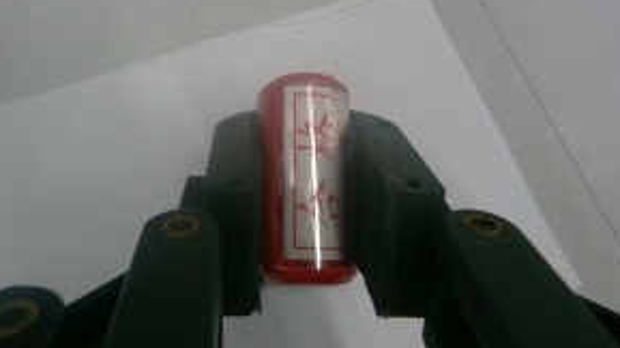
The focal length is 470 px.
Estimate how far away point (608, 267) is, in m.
0.130
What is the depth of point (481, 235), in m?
0.068
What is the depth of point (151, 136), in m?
0.136
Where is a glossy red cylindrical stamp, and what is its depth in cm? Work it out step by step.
Pixel: (303, 110)
Endpoints: (303, 73), (309, 282)
Apparent size = sqrt((309 - 303)^2 + (282 - 73)^2) = 209 px
Actual size ≈ 4.3 cm
Distance = focal length * actual size / apparent size = 470 * 4.3 / 209 = 9.7 cm
